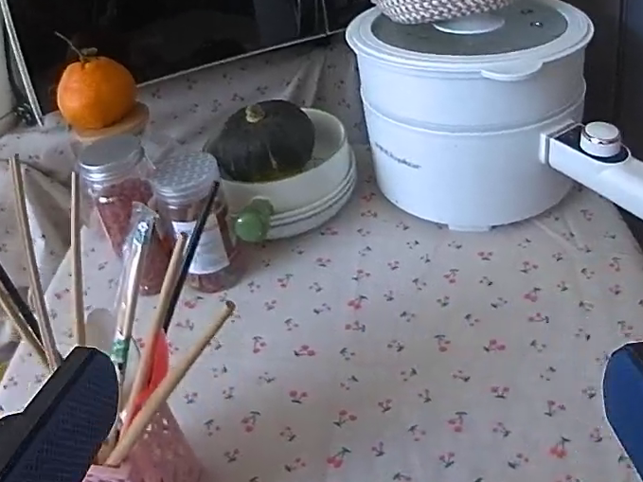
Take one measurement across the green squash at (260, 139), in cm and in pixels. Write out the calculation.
Actual size ≈ 7.9 cm
Opposite edges: (249, 105), (274, 179)
Size in pixels = √((274 − 249)² + (179 − 105)²) = 78 px
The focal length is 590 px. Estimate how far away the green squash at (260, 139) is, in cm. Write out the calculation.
Distance = focal length × actual size ÷ size in pixels = 590 × 7.9 ÷ 78 = 59.8 cm
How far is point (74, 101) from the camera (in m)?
0.53
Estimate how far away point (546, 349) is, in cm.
43.0
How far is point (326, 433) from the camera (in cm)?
39.0
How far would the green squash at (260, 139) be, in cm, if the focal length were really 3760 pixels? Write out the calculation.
Distance = focal length × actual size ÷ size in pixels = 3760 × 7.9 ÷ 78 = 380.8 cm
